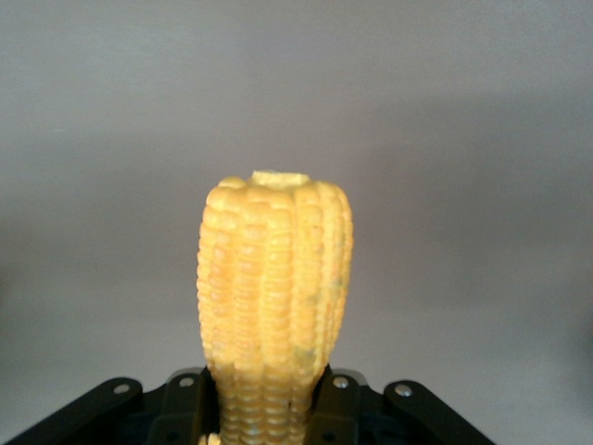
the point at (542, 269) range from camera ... 34.4 cm
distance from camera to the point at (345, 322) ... 38.3 cm
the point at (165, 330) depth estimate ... 40.5 cm
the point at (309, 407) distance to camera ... 11.9 cm
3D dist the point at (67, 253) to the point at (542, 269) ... 47.9 cm
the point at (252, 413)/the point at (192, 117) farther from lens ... the point at (192, 117)
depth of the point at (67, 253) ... 37.2 cm
